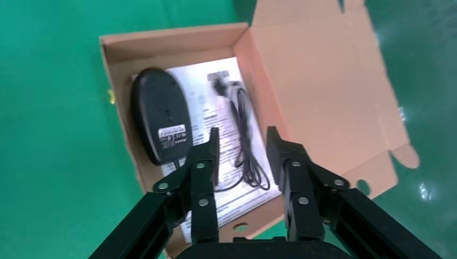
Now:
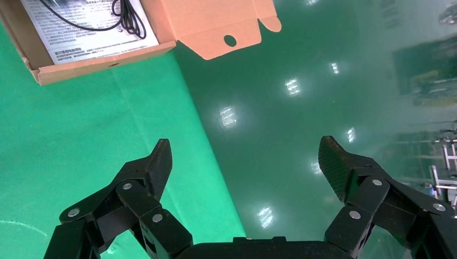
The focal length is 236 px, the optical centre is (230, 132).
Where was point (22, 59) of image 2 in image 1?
hidden
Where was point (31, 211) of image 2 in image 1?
out of view
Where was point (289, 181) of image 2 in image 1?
out of view
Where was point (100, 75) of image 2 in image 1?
hidden
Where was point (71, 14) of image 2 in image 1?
hidden
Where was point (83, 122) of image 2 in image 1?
out of view
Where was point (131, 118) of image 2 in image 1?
out of view
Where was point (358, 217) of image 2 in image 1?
on the gripper
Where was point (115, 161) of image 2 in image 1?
out of view
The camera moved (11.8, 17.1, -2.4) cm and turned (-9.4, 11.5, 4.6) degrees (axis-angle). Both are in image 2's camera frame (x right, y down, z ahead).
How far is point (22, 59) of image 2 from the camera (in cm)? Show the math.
Match in image 1: hidden, so can't triangulate
Depth by eye ~ 26.3 cm
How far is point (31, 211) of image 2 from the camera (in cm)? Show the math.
Match in image 1: out of view, so can't triangulate
Depth by eye ~ 27.0 cm
